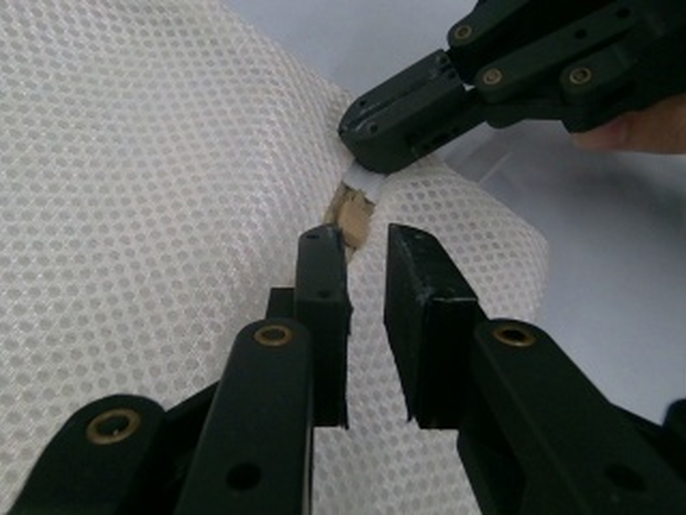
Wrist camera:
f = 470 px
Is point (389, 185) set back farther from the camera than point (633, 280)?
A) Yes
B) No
B
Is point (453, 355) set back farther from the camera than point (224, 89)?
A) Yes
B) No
B
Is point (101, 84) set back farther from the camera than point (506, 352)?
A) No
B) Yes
B
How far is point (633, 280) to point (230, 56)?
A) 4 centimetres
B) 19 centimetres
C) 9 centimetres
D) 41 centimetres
B
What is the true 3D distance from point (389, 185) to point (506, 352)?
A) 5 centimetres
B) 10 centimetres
B
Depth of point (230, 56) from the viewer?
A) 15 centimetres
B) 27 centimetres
A
